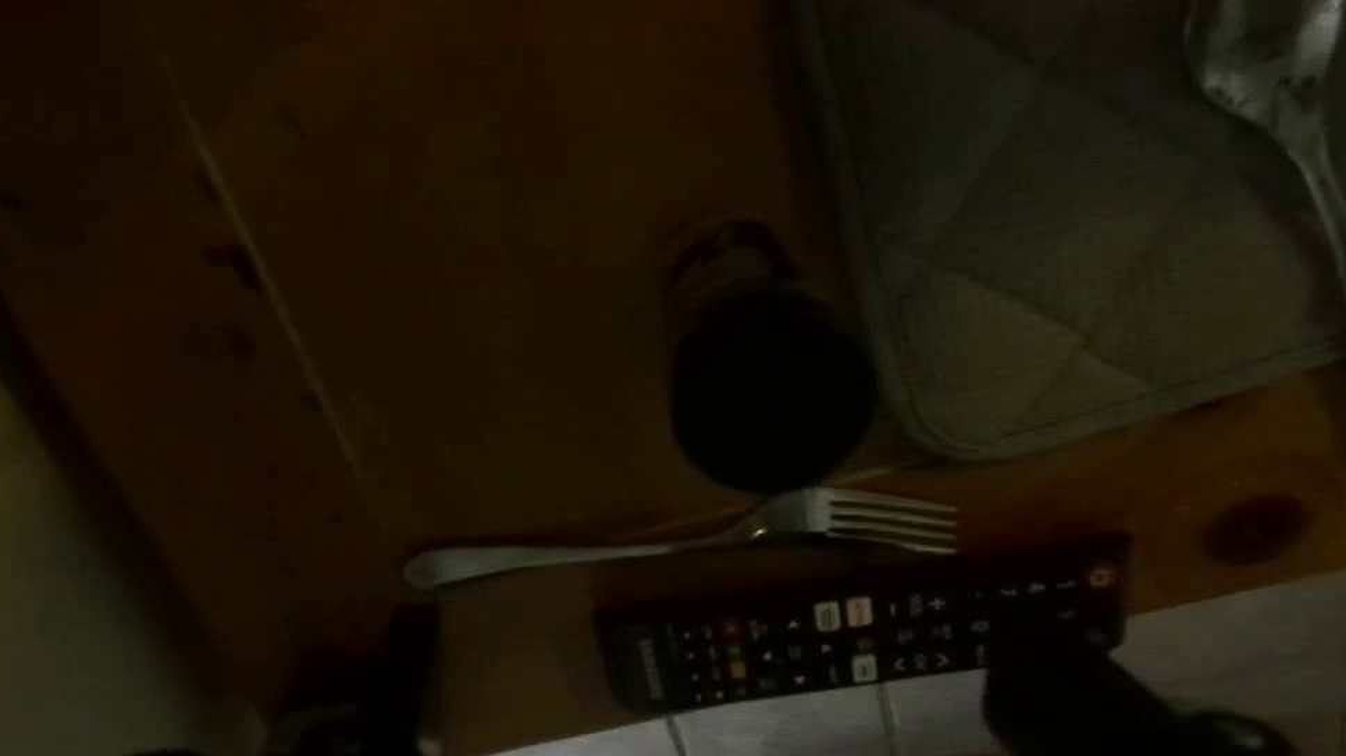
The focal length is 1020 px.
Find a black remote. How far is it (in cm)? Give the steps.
Position in the image: (915, 620)
Opposite edges: (605, 663), (1124, 589)
Span in the image = sqrt((1124 - 605)^2 + (663 - 589)^2) = 524 px
Real span: about 16.6 cm
Distance from the camera = focal length * real span / span in the image = 1020 * 16.6 / 524 = 32.3 cm
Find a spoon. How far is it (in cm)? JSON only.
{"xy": [1261, 43], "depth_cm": 24.2}
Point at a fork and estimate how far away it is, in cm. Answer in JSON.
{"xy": [829, 512], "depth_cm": 33.2}
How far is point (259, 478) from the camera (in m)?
0.35
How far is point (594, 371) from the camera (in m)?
0.32
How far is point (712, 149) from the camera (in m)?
0.28
